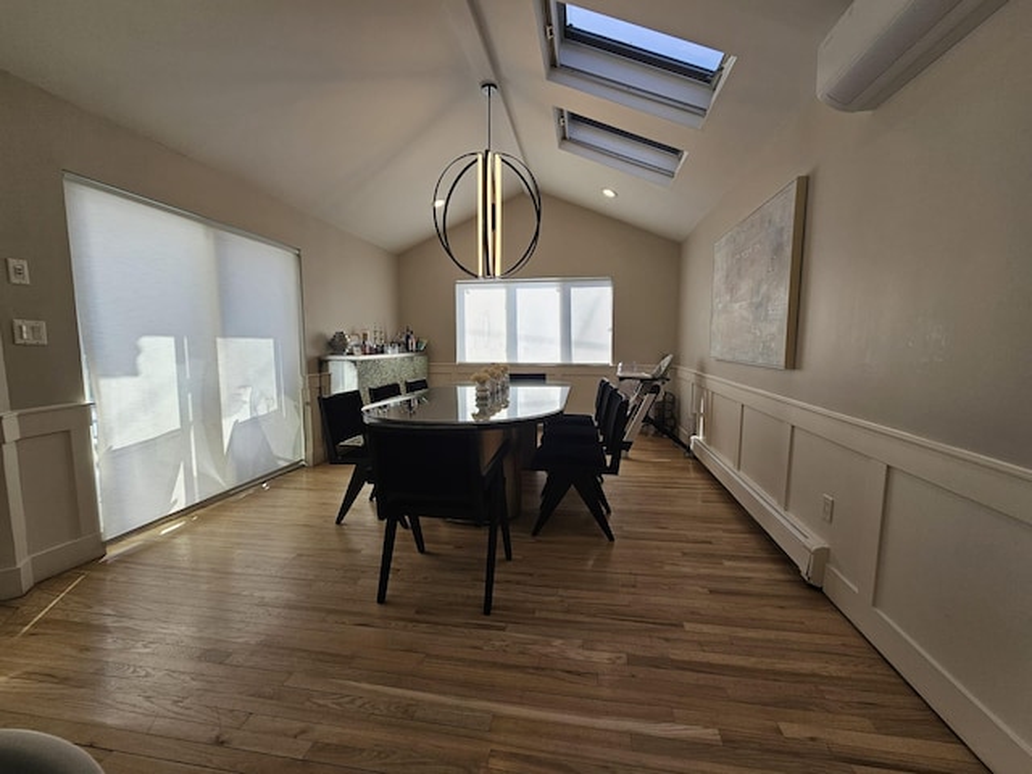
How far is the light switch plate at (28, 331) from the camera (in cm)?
212.9
